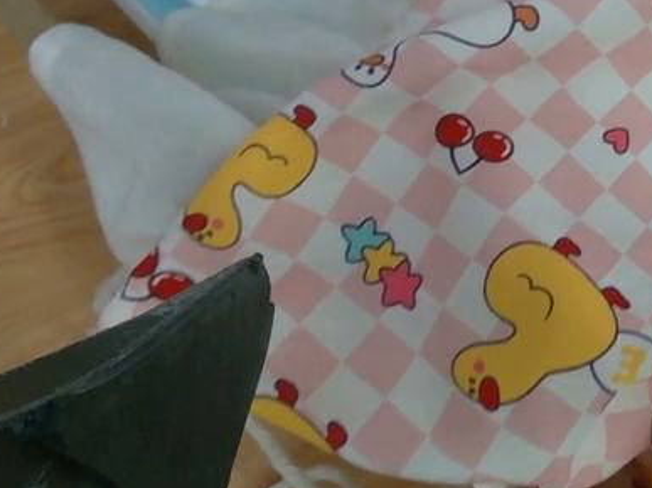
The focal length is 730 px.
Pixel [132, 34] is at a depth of 31 cm.
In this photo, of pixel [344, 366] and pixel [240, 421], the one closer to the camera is pixel [240, 421].
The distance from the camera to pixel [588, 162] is 21 cm.
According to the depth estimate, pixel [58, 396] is 9 cm from the camera.
